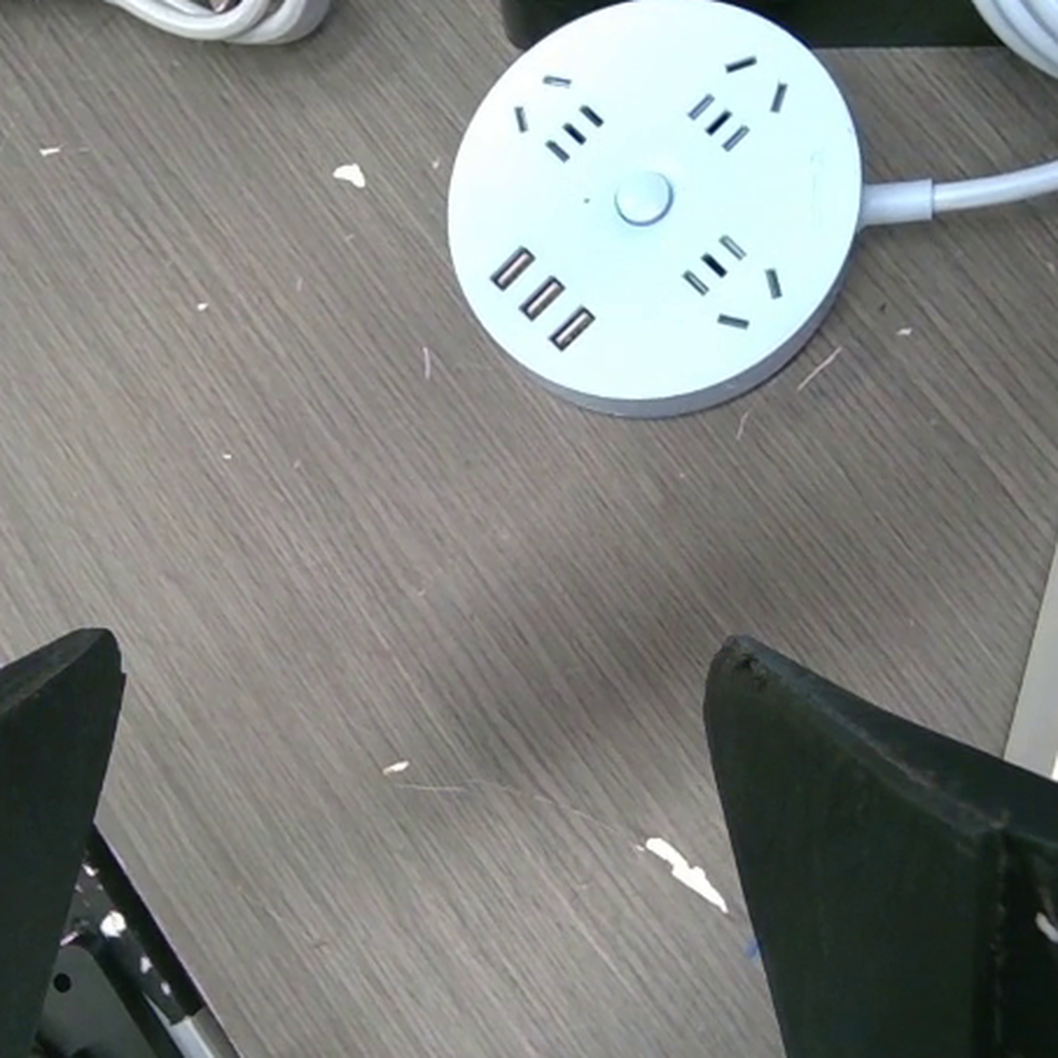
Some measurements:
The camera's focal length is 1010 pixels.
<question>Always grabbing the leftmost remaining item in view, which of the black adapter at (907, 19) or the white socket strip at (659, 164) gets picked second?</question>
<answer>the black adapter</answer>
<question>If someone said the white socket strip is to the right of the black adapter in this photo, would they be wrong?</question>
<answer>yes</answer>
